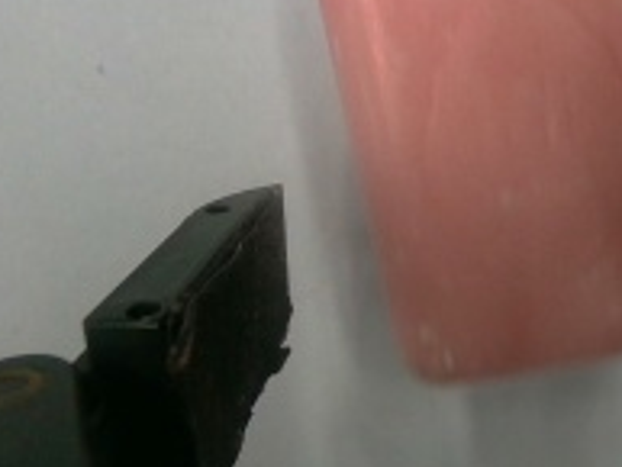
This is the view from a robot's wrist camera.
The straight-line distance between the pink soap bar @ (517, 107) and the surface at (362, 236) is 5 cm.
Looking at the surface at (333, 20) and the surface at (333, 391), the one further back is the surface at (333, 391).
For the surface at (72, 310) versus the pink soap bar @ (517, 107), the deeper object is the surface at (72, 310).
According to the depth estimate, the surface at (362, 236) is 14 cm from the camera.
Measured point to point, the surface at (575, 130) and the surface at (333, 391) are 8 cm apart.
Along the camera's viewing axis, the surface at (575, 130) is 10 cm out.
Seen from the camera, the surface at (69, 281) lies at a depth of 15 cm.
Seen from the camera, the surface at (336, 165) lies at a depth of 13 cm.
